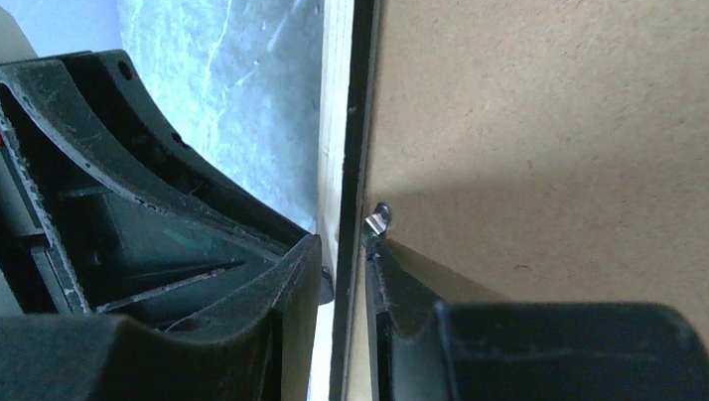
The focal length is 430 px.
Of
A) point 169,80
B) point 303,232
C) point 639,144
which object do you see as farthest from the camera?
point 169,80

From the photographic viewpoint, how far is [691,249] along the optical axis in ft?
0.250

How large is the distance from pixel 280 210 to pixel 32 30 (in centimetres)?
36.2

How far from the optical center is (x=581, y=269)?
0.309 ft

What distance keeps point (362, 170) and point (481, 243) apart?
49mm

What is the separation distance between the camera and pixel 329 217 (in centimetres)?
16.4

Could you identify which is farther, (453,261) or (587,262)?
(453,261)

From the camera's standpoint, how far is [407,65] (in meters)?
0.118

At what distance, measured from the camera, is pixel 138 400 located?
0.124ft

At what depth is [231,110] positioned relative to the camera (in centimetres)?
25.5

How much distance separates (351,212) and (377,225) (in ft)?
0.043

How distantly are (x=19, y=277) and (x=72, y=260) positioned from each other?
15 mm

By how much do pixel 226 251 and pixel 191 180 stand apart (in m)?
0.035

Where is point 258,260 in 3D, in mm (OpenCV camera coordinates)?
(-34, 21, 152)

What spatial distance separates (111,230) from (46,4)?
392 mm

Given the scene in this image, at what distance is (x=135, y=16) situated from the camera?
0.375 m

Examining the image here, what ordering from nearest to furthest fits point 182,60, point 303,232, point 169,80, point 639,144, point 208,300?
point 639,144 < point 208,300 < point 303,232 < point 182,60 < point 169,80

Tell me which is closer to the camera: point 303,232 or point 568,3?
point 568,3

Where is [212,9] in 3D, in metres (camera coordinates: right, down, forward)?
(-0.081, -0.108, 0.241)

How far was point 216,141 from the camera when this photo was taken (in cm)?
28.7

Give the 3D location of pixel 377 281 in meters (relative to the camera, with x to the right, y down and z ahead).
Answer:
(0.005, 0.018, 0.099)

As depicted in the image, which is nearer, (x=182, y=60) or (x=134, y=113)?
(x=134, y=113)

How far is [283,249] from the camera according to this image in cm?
15.9
